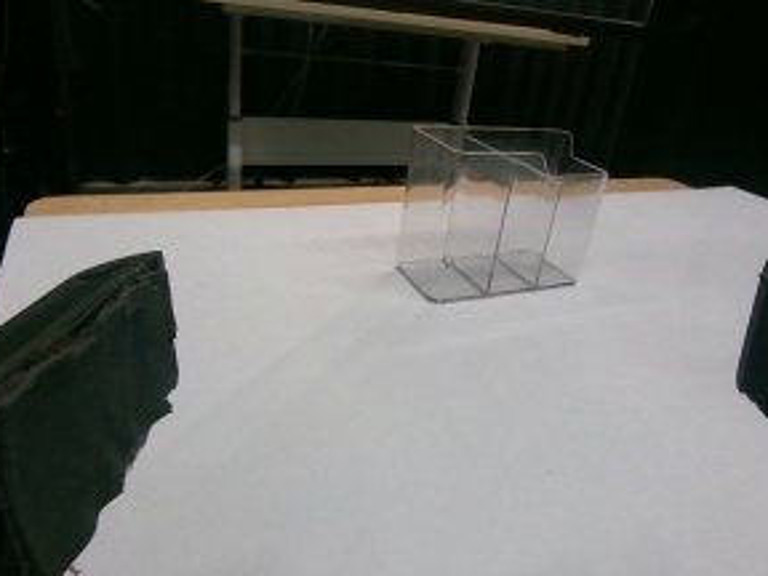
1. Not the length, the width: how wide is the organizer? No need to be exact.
My estimate is 0.13 m.
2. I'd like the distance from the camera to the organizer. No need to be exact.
Roughly 0.36 m from the viewpoint.
